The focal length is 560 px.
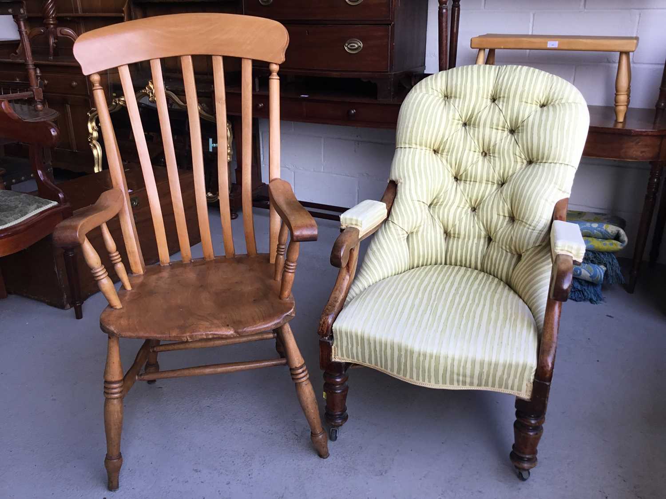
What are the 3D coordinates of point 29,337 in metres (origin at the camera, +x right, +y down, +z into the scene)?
(-1.15, 0.33, 2.12)

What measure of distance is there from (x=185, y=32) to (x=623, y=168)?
204 centimetres

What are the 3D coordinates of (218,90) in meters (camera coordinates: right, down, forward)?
(-0.33, -0.46, 1.61)

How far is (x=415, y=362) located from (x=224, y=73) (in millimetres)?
2330

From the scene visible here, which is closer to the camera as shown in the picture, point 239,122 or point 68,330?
point 68,330

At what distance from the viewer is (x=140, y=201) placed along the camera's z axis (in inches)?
102

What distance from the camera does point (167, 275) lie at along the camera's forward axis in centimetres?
159

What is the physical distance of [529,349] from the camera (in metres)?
1.33

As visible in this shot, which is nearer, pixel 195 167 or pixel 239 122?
pixel 195 167

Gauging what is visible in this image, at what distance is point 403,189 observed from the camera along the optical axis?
5.84 ft

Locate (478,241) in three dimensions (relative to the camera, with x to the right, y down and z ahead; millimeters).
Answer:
(462, -25, 1773)

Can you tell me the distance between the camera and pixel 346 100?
2498 mm

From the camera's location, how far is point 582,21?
245cm

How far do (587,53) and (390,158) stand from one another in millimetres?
1062

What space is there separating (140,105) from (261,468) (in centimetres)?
222

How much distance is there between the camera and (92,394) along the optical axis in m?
1.82

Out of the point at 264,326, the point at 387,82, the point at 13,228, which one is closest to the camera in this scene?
the point at 264,326

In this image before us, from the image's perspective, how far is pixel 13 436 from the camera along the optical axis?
5.37 feet

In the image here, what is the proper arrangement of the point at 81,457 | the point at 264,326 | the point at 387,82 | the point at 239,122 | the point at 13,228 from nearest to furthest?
1. the point at 264,326
2. the point at 81,457
3. the point at 13,228
4. the point at 387,82
5. the point at 239,122

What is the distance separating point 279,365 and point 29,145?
54.2 inches

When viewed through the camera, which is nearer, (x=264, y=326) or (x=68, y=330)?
(x=264, y=326)

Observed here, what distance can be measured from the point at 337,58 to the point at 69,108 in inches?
84.8

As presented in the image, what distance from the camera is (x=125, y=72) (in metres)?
1.55
